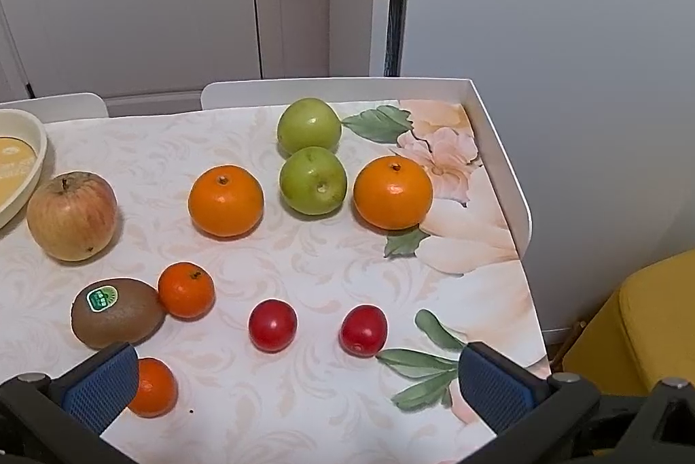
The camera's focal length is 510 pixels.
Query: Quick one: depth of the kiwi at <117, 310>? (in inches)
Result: About 12.4 in from the camera.
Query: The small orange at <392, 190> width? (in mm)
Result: That'd be about 61 mm.
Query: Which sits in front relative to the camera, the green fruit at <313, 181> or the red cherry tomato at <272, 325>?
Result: Pretty sure it's the red cherry tomato.
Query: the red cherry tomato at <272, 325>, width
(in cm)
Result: Something like 3.1 cm.
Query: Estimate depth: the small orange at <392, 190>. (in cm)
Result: 37.2 cm from the camera.
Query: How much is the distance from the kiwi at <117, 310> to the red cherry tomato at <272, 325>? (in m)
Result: About 0.102 m.
